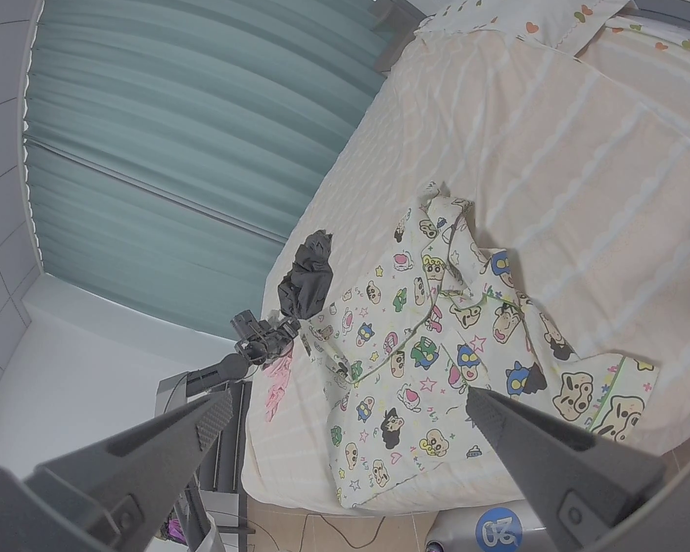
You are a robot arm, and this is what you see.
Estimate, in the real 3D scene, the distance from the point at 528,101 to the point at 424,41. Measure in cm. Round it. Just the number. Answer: 47
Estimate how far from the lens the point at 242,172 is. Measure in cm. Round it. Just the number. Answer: 160
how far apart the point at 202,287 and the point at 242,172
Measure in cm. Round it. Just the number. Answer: 125
